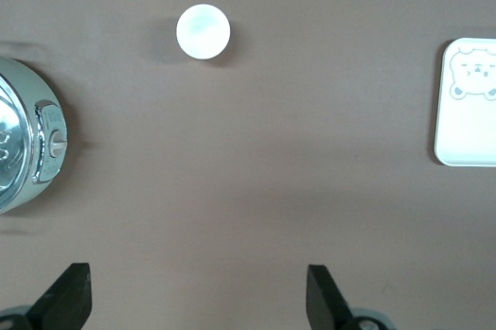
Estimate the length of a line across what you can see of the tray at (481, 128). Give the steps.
Physical span: about 22.3 cm
Opposite edges: (477, 39), (477, 166)
Apparent span = 166 - 39 = 127 px
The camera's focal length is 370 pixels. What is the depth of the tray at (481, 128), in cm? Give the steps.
Distance from the camera = focal length * physical span / apparent span = 370 * 22.3 / 127 = 65.0 cm
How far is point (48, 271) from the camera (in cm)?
64.0
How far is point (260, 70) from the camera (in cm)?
61.8
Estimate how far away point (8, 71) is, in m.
0.502
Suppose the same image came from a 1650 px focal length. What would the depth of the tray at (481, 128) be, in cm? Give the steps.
Distance from the camera = focal length * physical span / apparent span = 1650 * 22.3 / 127 = 289.7 cm
